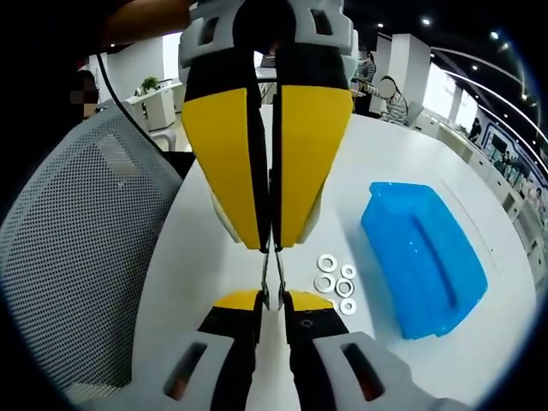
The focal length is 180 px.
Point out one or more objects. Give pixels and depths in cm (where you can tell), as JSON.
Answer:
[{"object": "blue container", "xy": [424, 258], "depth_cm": 16.1}, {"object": "tweezers", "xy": [281, 270]}]

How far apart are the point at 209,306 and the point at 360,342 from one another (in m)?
0.121

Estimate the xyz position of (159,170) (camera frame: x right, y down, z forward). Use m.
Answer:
(-0.164, -0.054, 0.214)

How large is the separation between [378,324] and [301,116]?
0.169m

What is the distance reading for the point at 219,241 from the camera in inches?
6.91

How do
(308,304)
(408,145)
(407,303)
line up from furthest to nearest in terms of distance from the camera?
(408,145) > (407,303) > (308,304)

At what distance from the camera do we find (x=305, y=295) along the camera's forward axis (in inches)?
3.87

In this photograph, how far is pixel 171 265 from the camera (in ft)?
0.492

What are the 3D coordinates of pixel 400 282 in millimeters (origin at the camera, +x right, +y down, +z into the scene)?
(112, 67, 124)

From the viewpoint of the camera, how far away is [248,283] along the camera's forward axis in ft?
0.479

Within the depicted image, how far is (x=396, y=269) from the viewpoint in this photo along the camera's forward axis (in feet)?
0.434

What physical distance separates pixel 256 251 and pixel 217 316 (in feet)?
0.339

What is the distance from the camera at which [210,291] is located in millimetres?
137

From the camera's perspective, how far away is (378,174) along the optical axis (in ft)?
0.953

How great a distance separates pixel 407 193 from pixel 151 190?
33.0cm

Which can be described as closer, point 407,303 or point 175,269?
point 407,303

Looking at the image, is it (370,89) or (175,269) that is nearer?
(175,269)

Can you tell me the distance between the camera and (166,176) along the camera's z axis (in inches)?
8.85
